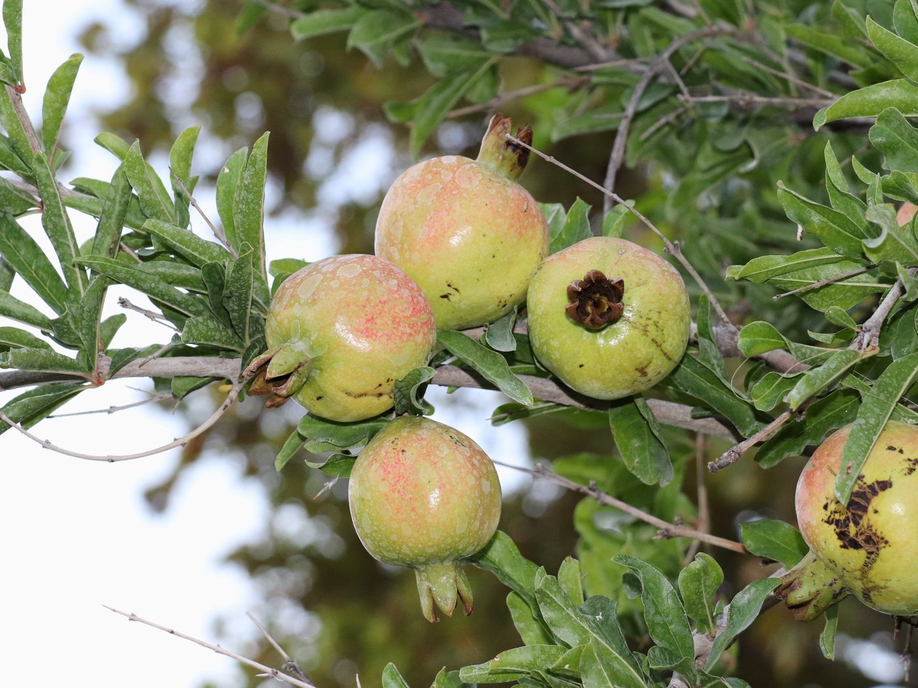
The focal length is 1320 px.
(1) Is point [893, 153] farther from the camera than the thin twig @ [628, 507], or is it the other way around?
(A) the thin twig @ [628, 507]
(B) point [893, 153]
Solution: A
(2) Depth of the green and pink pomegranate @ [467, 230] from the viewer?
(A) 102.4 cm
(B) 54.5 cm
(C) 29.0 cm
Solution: B
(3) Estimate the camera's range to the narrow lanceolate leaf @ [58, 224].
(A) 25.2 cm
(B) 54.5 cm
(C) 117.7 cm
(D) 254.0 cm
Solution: B
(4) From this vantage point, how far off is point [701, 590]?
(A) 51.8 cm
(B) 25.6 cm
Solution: A
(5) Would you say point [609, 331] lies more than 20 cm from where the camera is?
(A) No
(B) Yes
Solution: B
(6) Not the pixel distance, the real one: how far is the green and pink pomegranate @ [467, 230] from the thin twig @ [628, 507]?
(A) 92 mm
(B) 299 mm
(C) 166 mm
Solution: C
